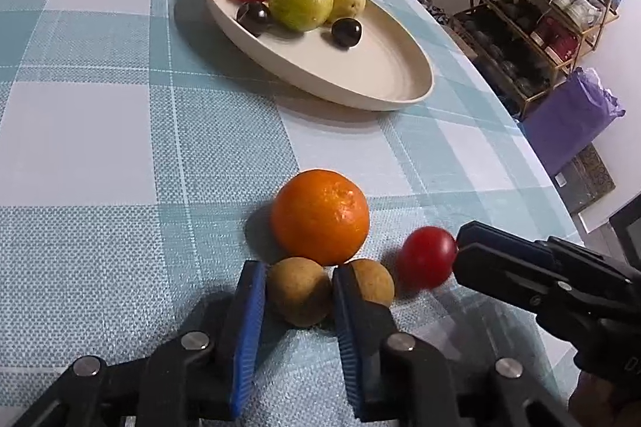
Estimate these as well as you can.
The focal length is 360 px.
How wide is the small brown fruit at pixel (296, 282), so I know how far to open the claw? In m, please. 0.022 m
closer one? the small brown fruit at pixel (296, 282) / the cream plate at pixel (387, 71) the small brown fruit
